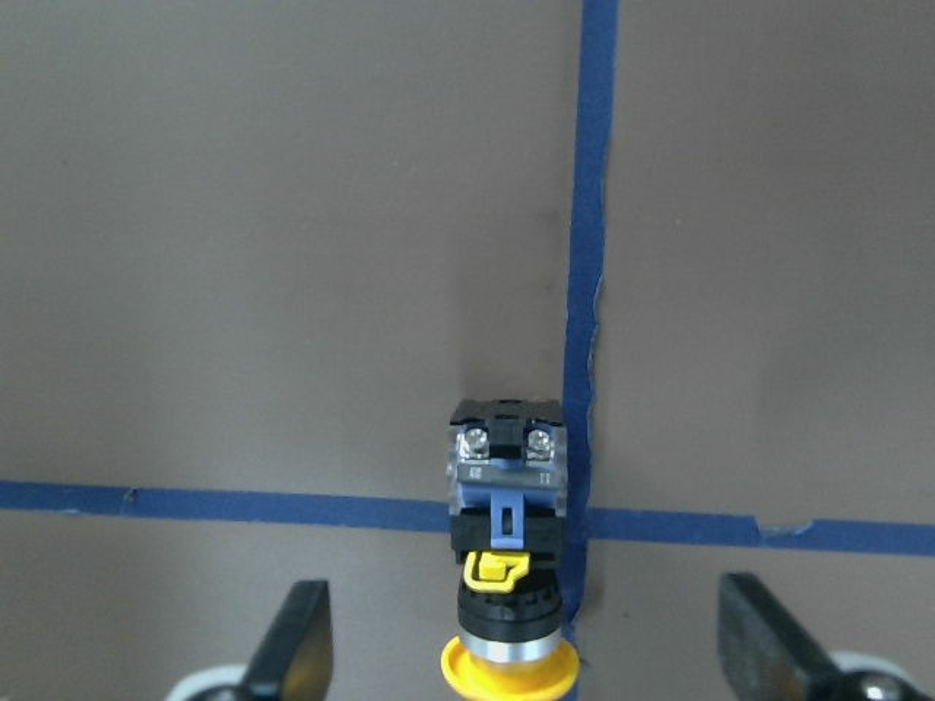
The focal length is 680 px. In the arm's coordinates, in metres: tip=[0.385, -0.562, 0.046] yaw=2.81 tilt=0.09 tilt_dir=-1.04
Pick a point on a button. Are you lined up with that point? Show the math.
Button: at (506, 561)
Where the gripper would land: (521, 581)
Offset right in the image ≈ -0.004 m
Offset up in the image ≈ 0.005 m
Image right, in the arm's axes = (cos(yaw), sin(yaw)) = (cos(2.81), sin(2.81)) = (-0.946, 0.326)
Image up, in the arm's axes = (-sin(yaw), cos(yaw)) = (-0.326, -0.946)
Move = offset right * image right + offset up * image up = -0.004 * (-0.946, 0.326) + 0.005 * (-0.326, -0.946) = (0.002, -0.006) m
Target = tip + move = (0.385, -0.562) + (0.002, -0.006) = (0.387, -0.568) m
Distance to move = sqrt(0.002^2 + (-0.006)^2) = 0.006 m
Lined up (within 0.02 m)? 0.006 < 0.02, so yes
